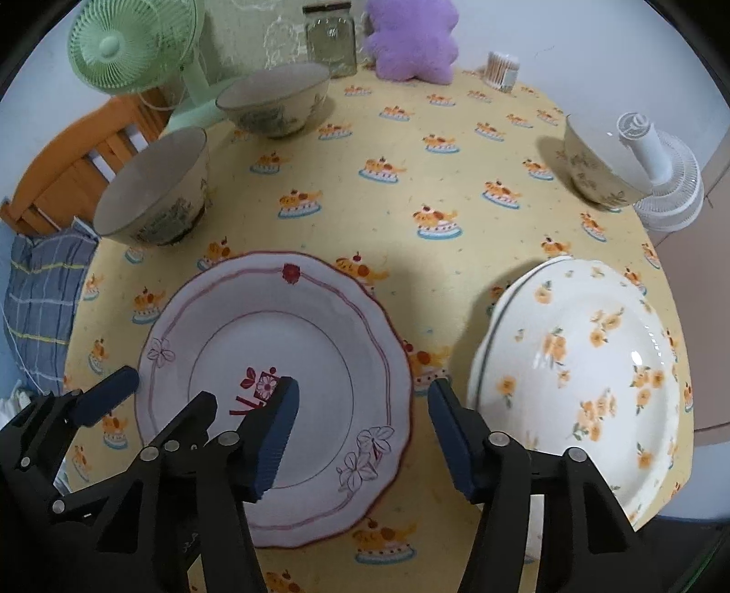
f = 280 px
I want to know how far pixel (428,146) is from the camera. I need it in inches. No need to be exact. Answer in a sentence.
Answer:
Along the camera's viewing axis, pixel (428,146) is 10 in out.
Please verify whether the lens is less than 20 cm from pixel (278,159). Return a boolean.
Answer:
false
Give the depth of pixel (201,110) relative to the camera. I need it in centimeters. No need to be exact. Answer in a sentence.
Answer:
In this image, the depth of pixel (201,110) is roughly 29 cm.
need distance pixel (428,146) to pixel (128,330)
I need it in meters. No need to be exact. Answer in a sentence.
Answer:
The estimated distance from pixel (128,330) to pixel (428,146) is 0.34 m.
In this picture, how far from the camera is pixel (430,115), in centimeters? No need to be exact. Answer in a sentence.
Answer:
From where the picture was taken, pixel (430,115) is about 27 cm away.
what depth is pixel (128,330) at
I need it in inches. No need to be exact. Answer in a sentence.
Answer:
Pixel (128,330) has a depth from the camera of 7 in.
